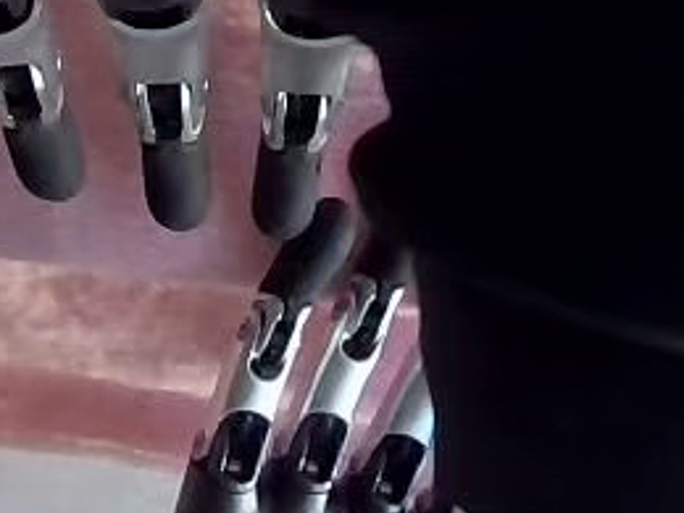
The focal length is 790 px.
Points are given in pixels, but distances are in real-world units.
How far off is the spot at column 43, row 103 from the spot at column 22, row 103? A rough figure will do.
4 mm.
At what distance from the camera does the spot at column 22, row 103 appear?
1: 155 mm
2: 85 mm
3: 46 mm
1: 155 mm
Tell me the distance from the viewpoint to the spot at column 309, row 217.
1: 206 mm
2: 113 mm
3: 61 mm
1: 206 mm
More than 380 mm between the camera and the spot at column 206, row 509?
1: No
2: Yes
1: No
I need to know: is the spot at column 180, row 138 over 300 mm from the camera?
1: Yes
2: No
2: No
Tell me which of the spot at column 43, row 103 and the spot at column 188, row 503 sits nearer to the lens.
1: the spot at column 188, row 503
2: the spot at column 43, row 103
2: the spot at column 43, row 103
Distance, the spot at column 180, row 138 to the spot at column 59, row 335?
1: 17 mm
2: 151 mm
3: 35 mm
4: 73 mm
2: 151 mm
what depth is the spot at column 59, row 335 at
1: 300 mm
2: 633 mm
1: 300 mm
